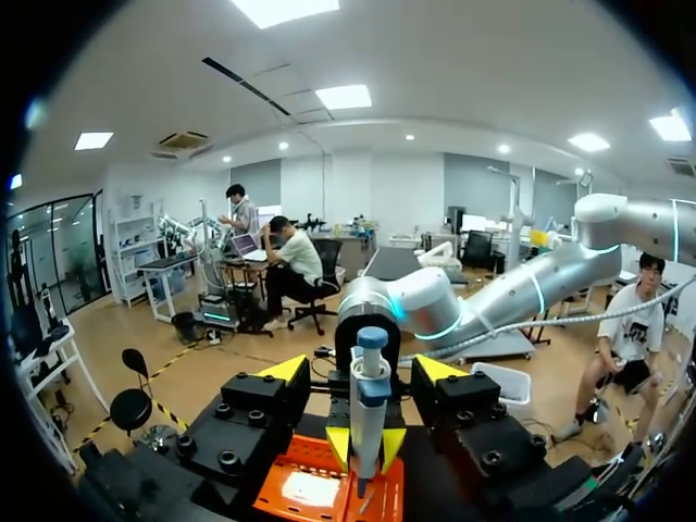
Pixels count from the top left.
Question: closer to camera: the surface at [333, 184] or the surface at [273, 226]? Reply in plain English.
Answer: The surface at [273, 226], by the look of it.

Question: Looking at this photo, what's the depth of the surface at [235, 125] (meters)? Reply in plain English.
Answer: About 2.58 meters.

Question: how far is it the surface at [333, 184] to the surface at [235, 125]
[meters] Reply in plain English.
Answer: Around 2.44 meters, point to point.

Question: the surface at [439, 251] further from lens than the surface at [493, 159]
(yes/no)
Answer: No.

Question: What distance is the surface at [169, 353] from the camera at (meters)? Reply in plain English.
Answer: I'd estimate 1.60 meters.

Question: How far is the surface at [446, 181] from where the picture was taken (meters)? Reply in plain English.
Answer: I'd estimate 4.50 meters.

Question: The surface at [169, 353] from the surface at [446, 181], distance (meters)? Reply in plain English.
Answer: Estimated: 5.53 meters.

